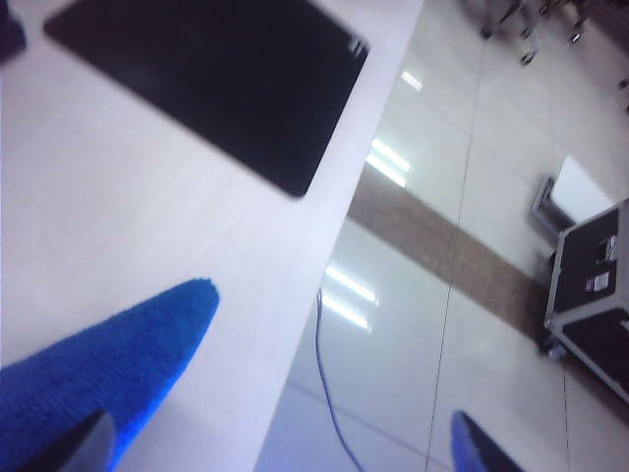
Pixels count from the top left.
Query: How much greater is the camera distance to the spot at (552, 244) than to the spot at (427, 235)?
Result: ~1.4 feet
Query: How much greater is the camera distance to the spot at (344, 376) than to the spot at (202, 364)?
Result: ~3.0 feet
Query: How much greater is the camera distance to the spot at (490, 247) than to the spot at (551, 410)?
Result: ~0.8 feet
